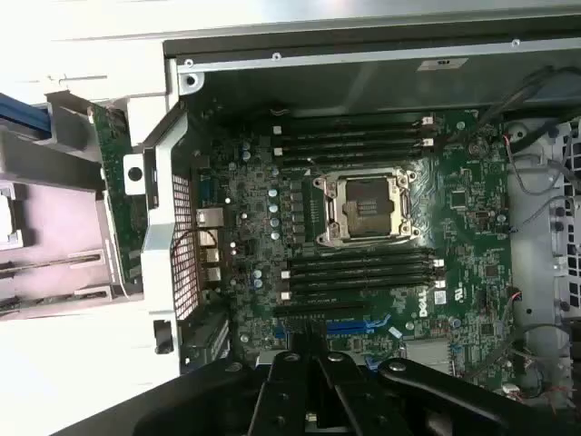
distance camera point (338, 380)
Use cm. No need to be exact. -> approx. 10 centimeters
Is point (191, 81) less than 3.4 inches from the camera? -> no
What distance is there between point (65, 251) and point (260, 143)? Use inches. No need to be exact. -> approx. 9 inches
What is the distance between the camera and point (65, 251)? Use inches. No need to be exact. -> approx. 14 inches
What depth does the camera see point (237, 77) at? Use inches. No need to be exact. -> approx. 9 inches
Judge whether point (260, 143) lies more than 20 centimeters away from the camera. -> yes
